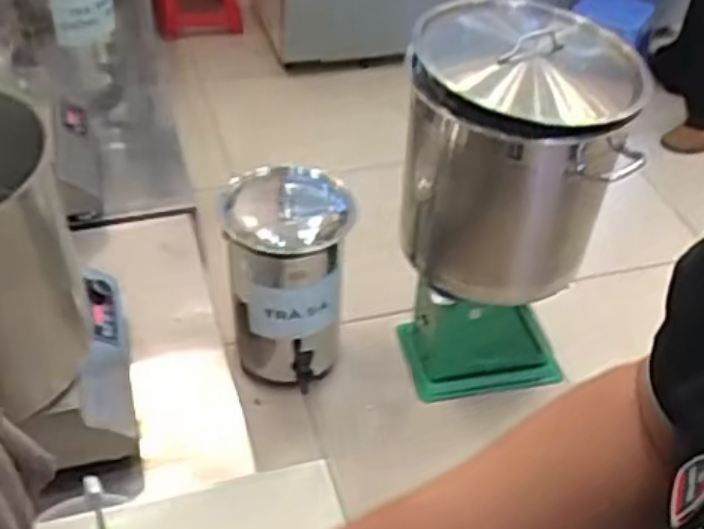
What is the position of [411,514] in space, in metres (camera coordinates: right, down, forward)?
(0.036, 0.150, 0.510)

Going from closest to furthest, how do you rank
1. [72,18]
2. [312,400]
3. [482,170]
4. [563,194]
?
[563,194]
[482,170]
[312,400]
[72,18]

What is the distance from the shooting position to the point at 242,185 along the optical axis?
1741 mm

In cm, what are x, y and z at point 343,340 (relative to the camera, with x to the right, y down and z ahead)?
(-1.9, 17.4, 196.3)

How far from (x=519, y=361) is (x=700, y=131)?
1.22m

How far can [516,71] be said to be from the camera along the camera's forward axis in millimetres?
1575

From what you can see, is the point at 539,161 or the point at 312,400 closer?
the point at 539,161

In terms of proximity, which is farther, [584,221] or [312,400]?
[312,400]

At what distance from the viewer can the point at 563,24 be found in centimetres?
148.1

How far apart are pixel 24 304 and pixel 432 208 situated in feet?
2.52

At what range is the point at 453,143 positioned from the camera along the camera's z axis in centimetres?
149.0

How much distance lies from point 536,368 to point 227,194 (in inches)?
30.95

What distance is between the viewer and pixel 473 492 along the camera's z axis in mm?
522

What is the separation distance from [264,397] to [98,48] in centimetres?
115.1

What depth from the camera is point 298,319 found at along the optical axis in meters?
1.77

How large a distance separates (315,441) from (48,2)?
4.670 ft

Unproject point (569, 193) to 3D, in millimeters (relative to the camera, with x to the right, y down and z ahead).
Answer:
(363, -120, 1431)

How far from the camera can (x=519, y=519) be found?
51.4cm

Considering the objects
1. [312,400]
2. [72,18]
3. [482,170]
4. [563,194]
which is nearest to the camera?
[563,194]

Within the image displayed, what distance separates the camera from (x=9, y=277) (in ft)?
4.18

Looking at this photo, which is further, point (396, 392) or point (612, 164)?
point (396, 392)

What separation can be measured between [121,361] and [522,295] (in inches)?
31.44

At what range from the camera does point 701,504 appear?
0.29 metres
